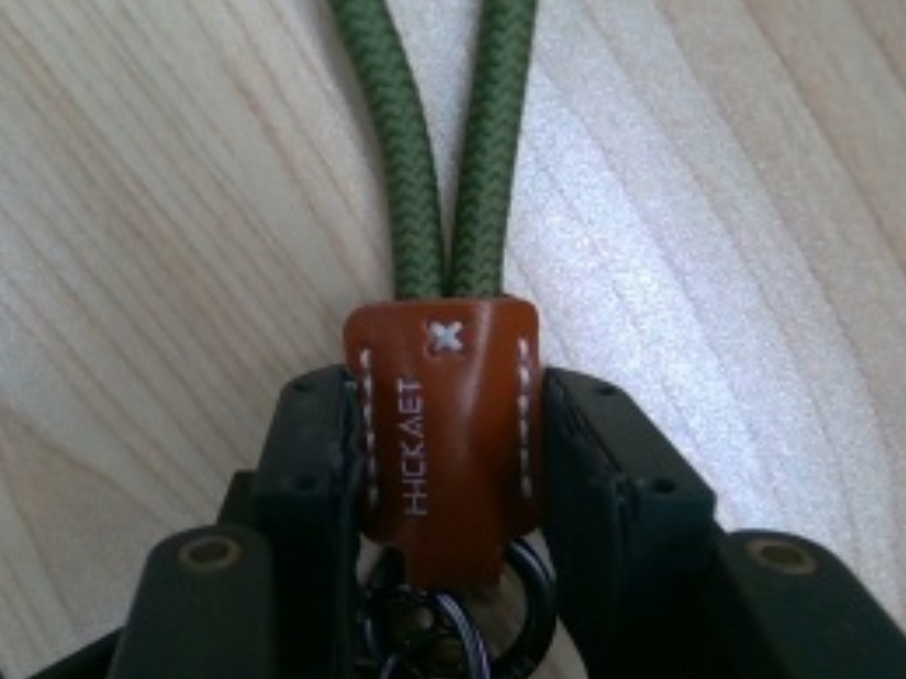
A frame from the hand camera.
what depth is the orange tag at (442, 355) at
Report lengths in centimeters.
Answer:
8.3 cm.
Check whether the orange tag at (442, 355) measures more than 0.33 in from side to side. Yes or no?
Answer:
Yes.
